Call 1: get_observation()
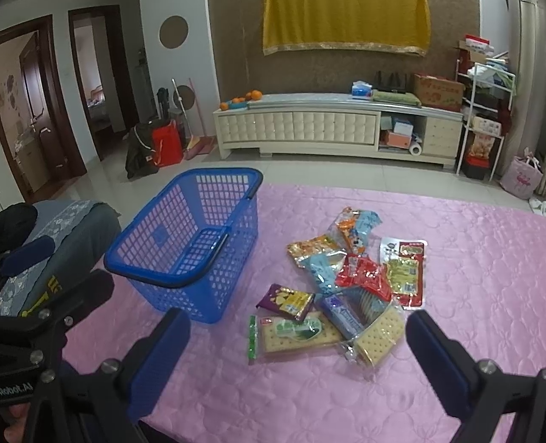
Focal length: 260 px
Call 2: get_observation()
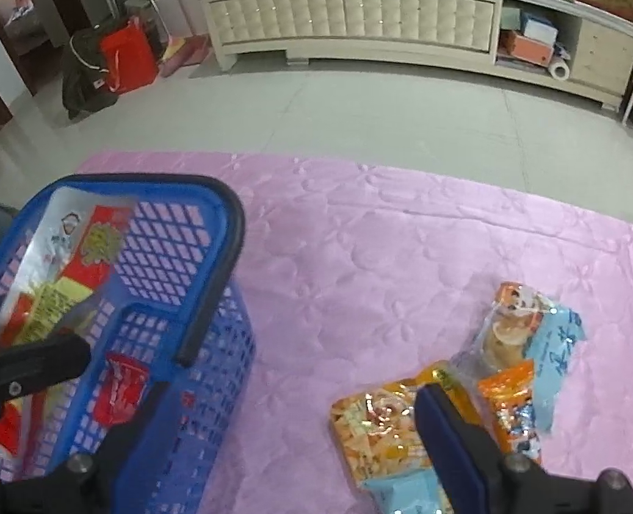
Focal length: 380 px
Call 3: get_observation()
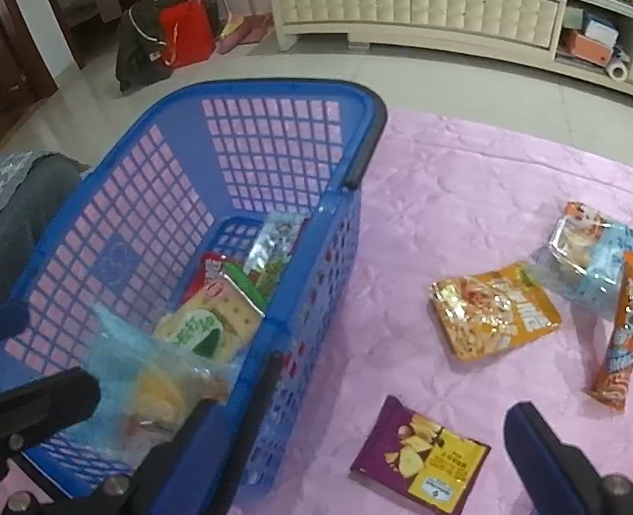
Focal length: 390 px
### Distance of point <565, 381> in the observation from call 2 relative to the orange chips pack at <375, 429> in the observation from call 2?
5.7 inches

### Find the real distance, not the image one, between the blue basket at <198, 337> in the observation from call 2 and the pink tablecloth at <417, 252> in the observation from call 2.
8.0 inches

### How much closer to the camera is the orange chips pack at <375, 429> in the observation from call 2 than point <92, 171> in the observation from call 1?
84.7 inches

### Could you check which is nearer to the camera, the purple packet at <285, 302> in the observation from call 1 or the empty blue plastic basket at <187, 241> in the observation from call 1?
the purple packet

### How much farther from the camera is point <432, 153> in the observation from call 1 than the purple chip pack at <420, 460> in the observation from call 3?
50.5 inches

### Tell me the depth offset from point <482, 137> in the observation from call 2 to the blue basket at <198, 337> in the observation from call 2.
-35.4 inches

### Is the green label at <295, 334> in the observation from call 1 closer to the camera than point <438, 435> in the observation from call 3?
nope

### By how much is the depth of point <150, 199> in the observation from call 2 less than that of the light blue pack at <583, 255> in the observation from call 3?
1.6 inches

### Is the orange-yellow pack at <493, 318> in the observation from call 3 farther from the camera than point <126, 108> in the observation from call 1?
nope

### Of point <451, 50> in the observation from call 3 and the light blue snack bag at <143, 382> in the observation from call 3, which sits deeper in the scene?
point <451, 50> in the observation from call 3

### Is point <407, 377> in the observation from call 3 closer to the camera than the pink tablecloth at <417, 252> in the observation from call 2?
yep

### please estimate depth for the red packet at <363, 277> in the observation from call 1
13.2 inches

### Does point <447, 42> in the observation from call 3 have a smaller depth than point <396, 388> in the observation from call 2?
nope

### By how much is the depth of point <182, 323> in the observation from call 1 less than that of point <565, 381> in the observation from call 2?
4.5 inches

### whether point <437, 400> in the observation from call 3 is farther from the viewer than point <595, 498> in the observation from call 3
yep

